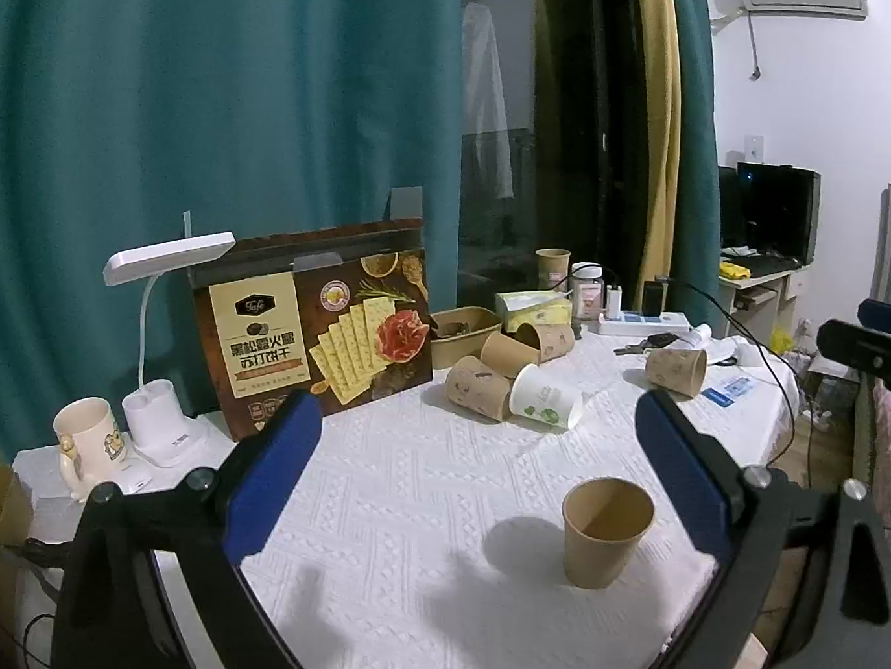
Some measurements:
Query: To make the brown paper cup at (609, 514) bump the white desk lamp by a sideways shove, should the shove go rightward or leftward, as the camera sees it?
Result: leftward
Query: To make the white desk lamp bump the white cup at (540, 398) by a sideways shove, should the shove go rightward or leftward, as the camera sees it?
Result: rightward
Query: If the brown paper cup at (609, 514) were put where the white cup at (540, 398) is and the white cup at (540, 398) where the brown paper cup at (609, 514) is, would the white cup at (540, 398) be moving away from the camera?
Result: no
